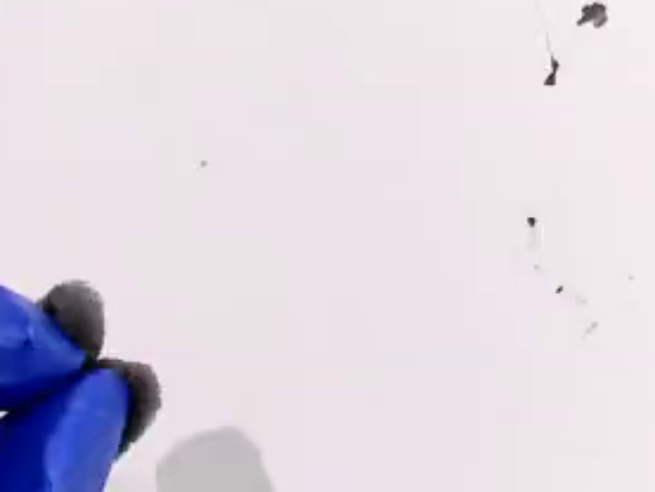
Given the spot at [306, 228] and the spot at [545, 320], the farther one from the lens is the spot at [306, 228].
The spot at [301, 240] appears at a camera distance of 16.4 cm.
The estimated depth of the spot at [185, 382] from the camera is 16.7 cm.
The spot at [171, 396] sits 16.7 cm from the camera.
The depth of the spot at [185, 403] is 16.5 cm.
The estimated depth of the spot at [332, 218] from the camera is 16.2 cm.
